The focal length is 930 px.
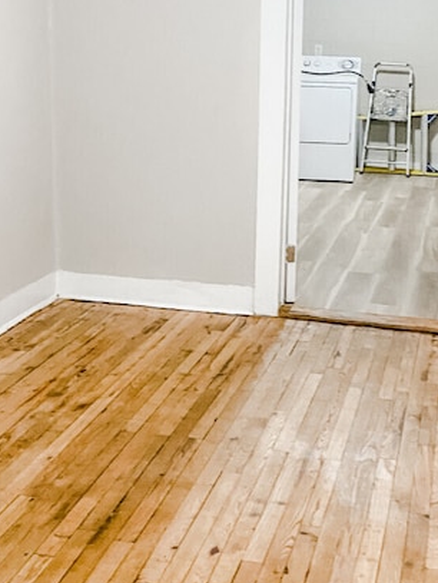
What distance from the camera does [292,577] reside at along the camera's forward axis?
8.20 feet

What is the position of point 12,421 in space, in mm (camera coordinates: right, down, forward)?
(-726, 457, 3421)

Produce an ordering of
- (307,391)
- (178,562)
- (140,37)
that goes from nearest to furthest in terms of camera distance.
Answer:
(178,562) < (307,391) < (140,37)

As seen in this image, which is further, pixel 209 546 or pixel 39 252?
pixel 39 252

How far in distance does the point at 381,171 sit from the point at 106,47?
497cm

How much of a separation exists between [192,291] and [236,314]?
0.82ft

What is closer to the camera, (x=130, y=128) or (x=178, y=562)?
(x=178, y=562)

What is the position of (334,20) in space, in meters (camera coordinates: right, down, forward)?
(1.13, -2.66, 8.98)

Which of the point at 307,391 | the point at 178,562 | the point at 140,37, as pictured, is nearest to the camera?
the point at 178,562

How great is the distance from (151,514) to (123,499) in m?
0.13

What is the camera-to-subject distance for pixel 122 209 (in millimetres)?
4632

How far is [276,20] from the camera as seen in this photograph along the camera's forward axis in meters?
4.19

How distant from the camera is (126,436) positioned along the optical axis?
10.9ft

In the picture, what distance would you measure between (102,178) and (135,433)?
1.69 meters

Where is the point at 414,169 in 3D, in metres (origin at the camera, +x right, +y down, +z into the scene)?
(1.90, -1.19, 8.95)

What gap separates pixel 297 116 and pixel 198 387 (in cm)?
149

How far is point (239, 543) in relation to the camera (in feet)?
8.72

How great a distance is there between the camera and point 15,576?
2506mm

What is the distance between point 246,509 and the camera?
2.84 meters

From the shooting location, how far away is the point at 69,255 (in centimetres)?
478

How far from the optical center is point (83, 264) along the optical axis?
15.7ft

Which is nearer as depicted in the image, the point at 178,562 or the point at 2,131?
the point at 178,562

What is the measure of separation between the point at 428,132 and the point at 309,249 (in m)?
3.64
